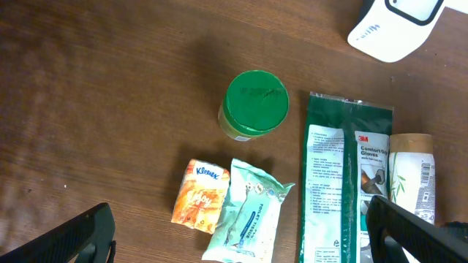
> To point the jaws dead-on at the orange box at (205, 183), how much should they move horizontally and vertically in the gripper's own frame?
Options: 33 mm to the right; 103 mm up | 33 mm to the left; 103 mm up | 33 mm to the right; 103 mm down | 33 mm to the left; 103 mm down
33 mm to the left; 103 mm down
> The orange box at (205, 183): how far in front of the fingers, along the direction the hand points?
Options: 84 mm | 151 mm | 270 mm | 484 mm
151 mm
